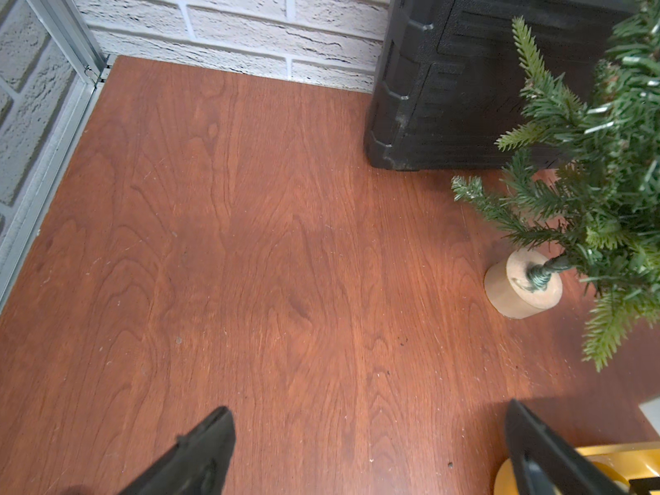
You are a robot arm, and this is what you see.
Determine if the end effector, advanced 70 cm along its pointing direction, would still be short of the black case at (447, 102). (yes/no) No.
Exercise: find the lateral displacement from the fingertips to the black case. Roughly is fine. Right: 9 cm.
